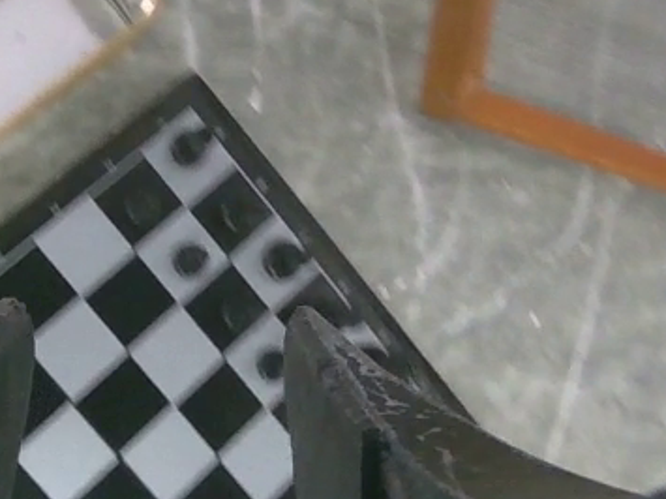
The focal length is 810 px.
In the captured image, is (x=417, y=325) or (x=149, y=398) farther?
(x=417, y=325)

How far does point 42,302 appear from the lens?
0.33 metres

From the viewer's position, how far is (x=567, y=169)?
486 millimetres

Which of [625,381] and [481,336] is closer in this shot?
[481,336]

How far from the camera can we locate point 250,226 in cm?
37.7

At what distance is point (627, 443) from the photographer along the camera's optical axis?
1.595ft

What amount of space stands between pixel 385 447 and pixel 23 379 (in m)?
0.08

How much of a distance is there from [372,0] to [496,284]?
0.17m

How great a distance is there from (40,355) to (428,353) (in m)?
0.20

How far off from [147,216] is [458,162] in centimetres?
18.2

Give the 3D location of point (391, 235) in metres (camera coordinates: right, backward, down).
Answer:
(0.028, -0.432, -0.007)

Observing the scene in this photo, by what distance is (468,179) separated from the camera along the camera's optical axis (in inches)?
17.93

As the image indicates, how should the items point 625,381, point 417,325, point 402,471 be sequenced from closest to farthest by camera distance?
point 402,471 → point 417,325 → point 625,381

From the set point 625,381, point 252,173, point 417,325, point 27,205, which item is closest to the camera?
point 27,205

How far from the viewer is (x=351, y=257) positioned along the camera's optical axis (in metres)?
0.42

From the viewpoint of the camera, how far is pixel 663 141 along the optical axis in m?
0.52

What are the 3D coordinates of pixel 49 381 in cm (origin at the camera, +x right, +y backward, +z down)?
(-12.0, -33.1, 5.7)

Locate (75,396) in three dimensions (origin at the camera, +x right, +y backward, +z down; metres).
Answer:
(-0.110, -0.336, 0.063)

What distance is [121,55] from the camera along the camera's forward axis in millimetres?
374

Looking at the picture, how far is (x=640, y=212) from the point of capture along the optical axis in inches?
19.95

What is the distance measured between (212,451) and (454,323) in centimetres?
15.1

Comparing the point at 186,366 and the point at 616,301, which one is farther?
the point at 616,301

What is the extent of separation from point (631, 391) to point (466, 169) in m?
0.16
